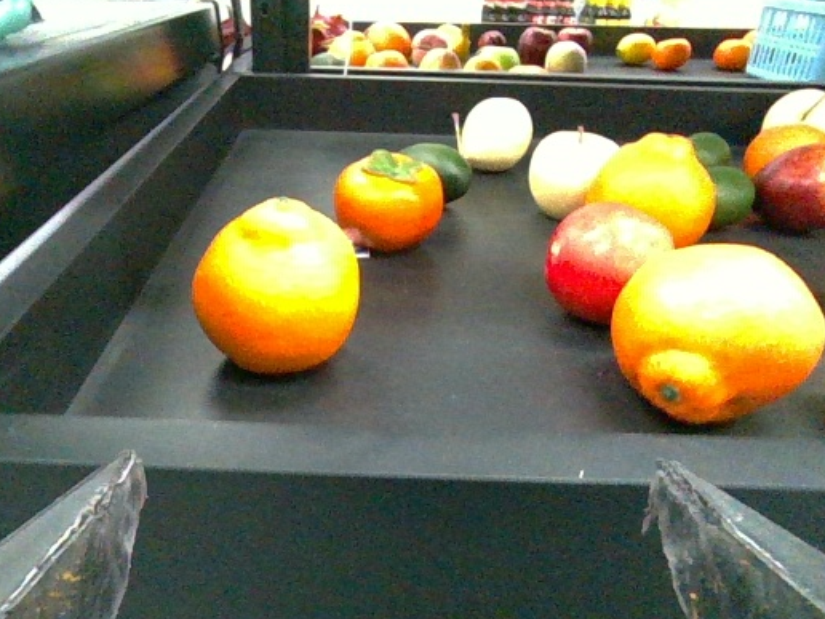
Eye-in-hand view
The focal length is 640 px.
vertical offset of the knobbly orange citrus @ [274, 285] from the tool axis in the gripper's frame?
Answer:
Down by 6cm.
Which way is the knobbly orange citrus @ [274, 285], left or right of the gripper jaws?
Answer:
Left.
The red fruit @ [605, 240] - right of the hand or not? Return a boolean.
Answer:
True
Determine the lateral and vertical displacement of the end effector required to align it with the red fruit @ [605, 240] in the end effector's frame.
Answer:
Right by 15cm / down by 7cm.
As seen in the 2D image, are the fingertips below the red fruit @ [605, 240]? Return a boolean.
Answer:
True.
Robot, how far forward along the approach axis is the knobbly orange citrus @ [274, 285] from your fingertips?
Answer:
21cm.
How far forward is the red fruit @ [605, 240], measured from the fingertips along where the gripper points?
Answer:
28cm.
